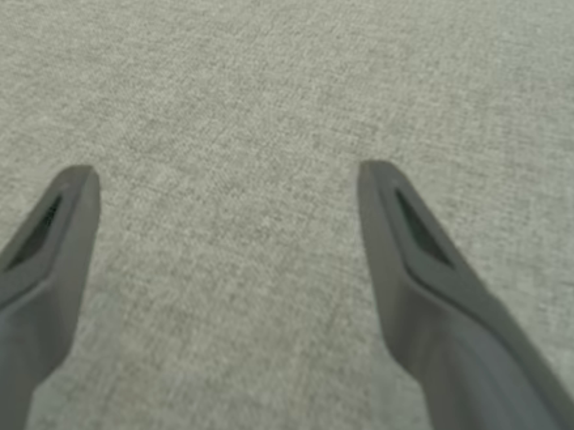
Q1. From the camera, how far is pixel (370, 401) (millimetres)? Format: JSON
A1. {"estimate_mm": 102}

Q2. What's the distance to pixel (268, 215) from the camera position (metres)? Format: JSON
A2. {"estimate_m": 0.127}

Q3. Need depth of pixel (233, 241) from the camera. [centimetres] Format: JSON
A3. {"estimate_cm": 12.1}

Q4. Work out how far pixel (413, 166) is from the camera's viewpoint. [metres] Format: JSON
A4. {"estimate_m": 0.142}

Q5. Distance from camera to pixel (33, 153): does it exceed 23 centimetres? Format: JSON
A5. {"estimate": false}

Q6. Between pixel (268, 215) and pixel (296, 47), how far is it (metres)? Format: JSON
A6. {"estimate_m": 0.069}

